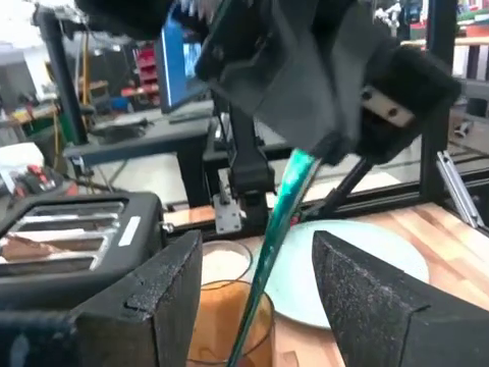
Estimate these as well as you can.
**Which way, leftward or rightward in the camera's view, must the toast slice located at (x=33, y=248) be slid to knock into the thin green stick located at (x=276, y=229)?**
rightward

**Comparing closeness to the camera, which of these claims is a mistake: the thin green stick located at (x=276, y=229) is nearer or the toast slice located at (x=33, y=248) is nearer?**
the toast slice is nearer

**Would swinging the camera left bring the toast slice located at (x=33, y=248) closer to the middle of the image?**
yes

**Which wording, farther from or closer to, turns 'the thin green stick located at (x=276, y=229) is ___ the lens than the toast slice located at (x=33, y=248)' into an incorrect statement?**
farther from

